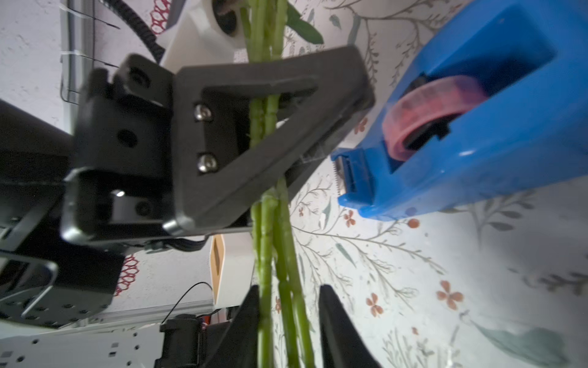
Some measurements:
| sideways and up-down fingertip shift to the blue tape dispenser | right by 0.061m, then up by 0.071m |
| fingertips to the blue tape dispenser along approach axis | 0.005m |
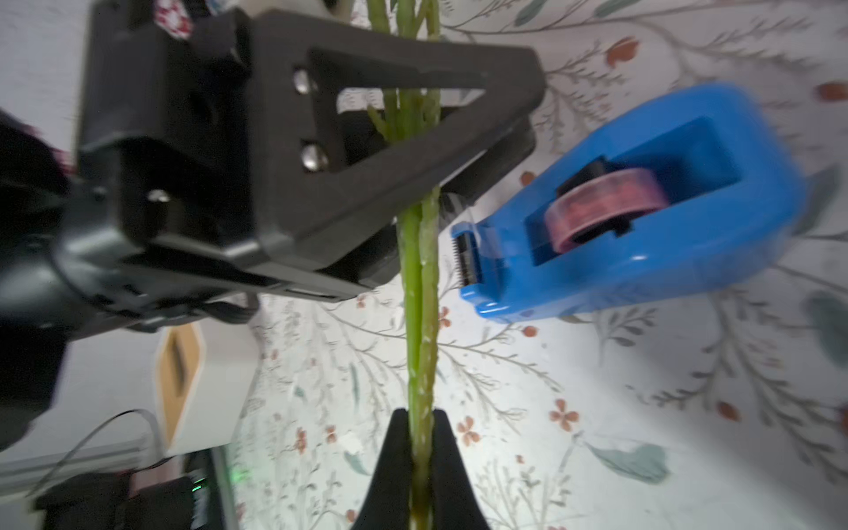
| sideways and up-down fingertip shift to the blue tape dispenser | right by 0.076m, then up by 0.060m |
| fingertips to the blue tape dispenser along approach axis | 0.028m |
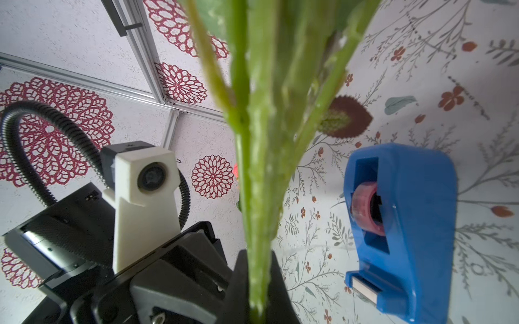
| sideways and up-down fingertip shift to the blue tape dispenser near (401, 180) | right by 0.097m, then up by 0.020m |
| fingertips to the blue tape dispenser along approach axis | 0.043m |
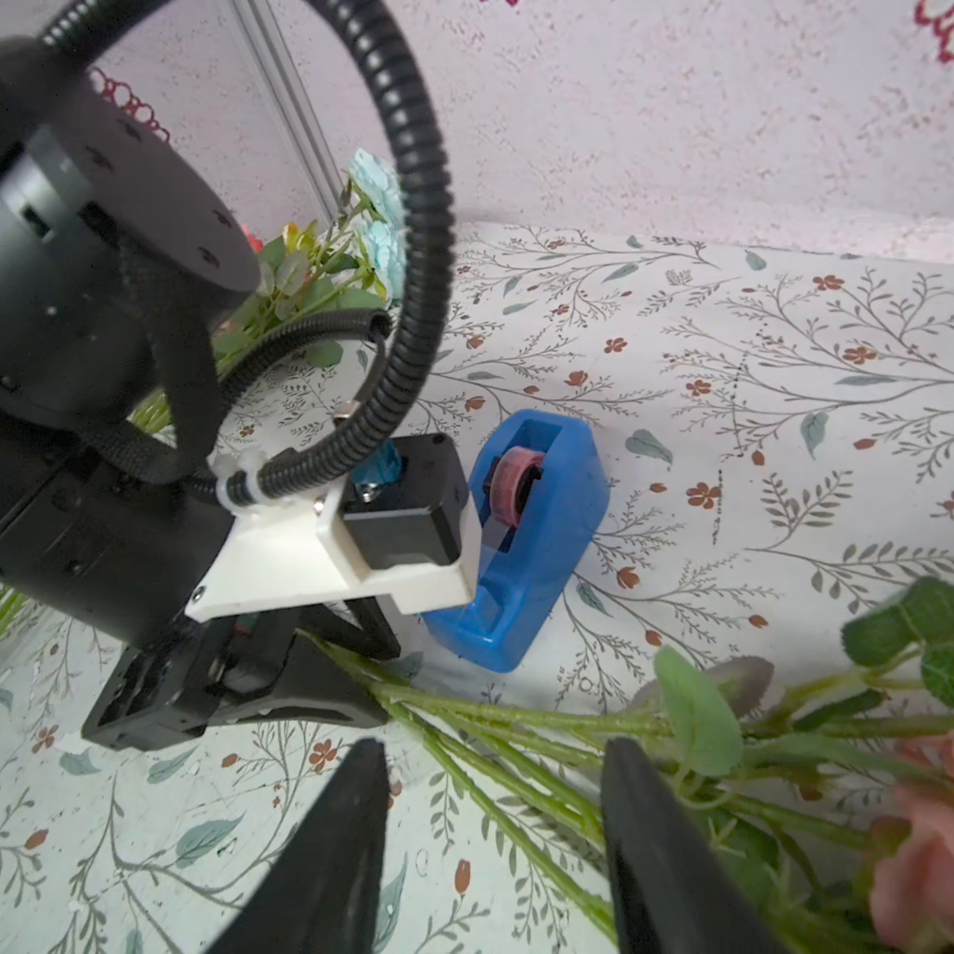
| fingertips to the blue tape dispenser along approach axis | 0.168m |
